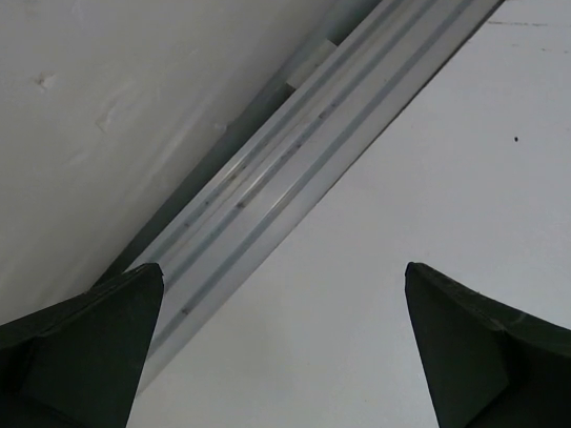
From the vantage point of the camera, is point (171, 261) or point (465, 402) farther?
point (171, 261)

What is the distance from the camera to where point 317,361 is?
338mm

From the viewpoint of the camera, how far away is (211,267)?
38.0cm

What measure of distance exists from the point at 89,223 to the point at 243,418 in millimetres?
213

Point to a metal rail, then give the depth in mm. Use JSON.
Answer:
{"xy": [304, 170], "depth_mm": 394}

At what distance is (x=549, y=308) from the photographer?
33.0 cm

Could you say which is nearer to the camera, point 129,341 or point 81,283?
point 129,341

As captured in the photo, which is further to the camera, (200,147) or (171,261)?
(200,147)

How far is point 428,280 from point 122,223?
0.352m

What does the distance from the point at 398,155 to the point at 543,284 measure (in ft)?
0.544

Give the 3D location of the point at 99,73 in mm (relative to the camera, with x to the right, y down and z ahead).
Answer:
(-120, -91, 270)

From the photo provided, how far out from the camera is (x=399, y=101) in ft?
1.309

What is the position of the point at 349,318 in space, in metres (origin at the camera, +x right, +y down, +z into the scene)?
(0.054, 0.088, 0.345)

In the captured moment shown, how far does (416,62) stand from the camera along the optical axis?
1.354 feet

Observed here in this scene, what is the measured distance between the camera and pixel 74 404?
0.091 metres

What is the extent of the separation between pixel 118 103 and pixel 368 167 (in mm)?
215

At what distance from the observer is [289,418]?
0.328 m

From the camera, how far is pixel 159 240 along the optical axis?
1.362 ft
